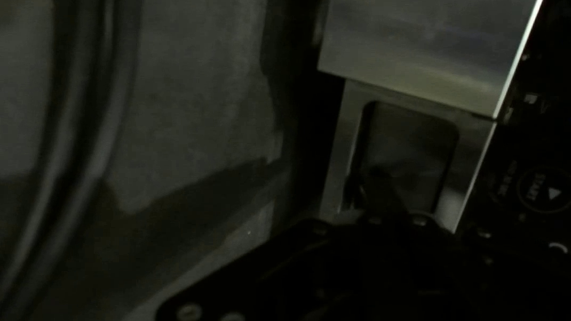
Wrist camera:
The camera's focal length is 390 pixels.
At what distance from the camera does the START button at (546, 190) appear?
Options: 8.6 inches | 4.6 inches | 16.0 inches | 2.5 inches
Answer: 4.6 inches
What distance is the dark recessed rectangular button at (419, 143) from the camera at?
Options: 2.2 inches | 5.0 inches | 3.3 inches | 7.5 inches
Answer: 5.0 inches
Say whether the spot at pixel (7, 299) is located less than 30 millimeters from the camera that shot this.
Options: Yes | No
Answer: No
